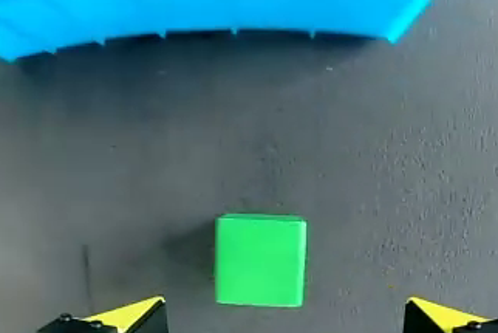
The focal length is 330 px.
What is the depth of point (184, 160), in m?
0.134
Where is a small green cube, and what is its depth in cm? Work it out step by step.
Pixel: (260, 259)
Edges: (260, 214), (260, 305)
Size in pixels = 305 − 214 = 91 px
Actual size ≈ 3.1 cm
Distance from the camera = focal length × actual size ÷ size in pixels = 330 × 3.1 ÷ 91 = 11.2 cm
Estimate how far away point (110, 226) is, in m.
0.132
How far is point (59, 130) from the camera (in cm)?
13.2
